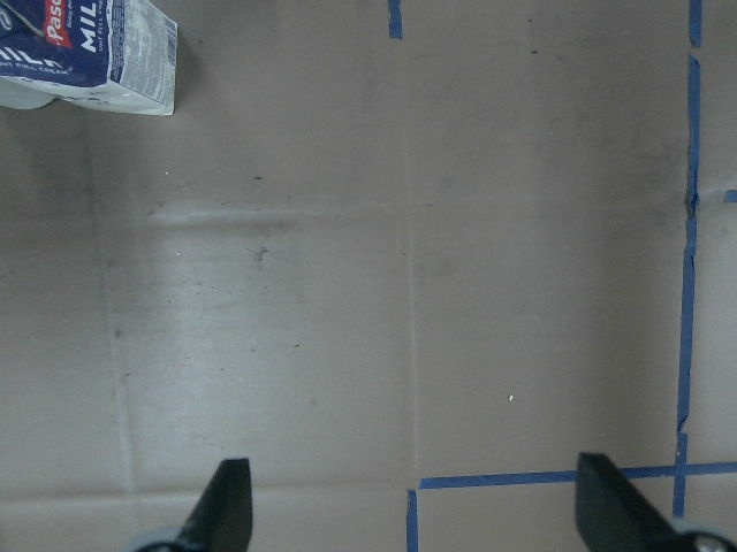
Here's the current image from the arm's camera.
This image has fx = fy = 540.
1. I'd like the distance from the camera to the spot at pixel (673, 317). (in centimeters)
44.7 centimetres
2. Measure the spot at pixel (720, 349) to the spot at pixel (279, 242), straight line. (in centimeters)
38.1 centimetres
3. What is the depth value of the spot at pixel (265, 127) (centimeters)?
42.2 centimetres
4. What is the depth value of the spot at pixel (60, 306) (centimeters)?
44.0 centimetres
